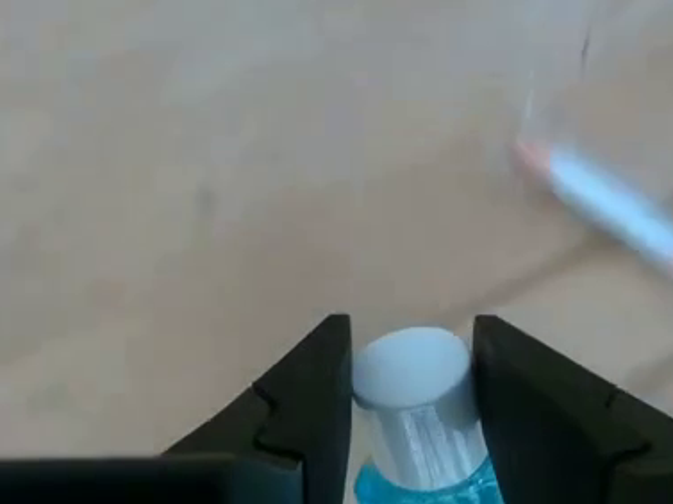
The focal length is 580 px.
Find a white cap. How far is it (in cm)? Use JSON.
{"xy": [415, 397], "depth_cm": 9.6}
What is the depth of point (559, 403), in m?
0.071
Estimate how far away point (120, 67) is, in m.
0.174
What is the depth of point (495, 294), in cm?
18.8
